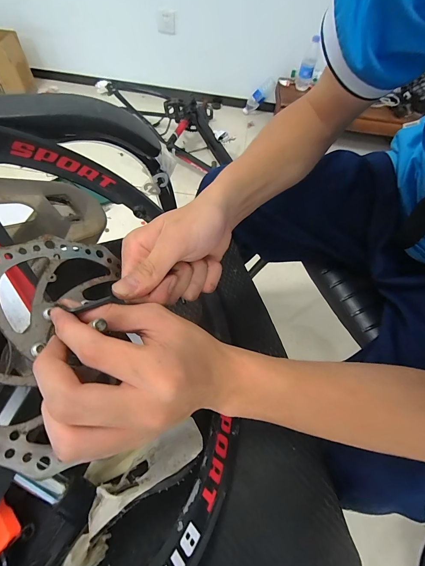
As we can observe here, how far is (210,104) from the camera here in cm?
154.1

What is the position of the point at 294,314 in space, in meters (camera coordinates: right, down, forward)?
(0.271, 0.105, 0.924)

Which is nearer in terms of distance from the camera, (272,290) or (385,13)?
(385,13)

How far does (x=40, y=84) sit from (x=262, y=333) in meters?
1.920

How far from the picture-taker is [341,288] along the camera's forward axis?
510mm

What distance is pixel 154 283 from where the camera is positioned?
202 mm

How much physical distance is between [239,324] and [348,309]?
225 millimetres

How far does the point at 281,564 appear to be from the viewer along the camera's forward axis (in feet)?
0.874

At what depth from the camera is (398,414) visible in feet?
0.690

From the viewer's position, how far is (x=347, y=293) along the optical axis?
504mm

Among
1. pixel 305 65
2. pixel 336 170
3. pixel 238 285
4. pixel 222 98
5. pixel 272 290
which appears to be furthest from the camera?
pixel 222 98

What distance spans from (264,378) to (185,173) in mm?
1320

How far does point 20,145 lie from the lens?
0.843 ft

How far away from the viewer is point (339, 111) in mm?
321

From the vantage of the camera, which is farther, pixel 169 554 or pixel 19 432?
pixel 169 554

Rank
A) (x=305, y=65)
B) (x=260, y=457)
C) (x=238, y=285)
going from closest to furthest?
(x=260, y=457) < (x=238, y=285) < (x=305, y=65)

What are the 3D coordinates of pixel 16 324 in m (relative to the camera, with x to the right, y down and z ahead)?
(-0.151, 0.032, 0.212)

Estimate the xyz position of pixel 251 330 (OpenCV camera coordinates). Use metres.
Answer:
(0.055, 0.066, 0.388)

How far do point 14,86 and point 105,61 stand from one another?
504 mm

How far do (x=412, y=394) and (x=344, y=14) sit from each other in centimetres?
32.6

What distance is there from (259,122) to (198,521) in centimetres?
167.5

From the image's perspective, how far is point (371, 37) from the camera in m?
0.232
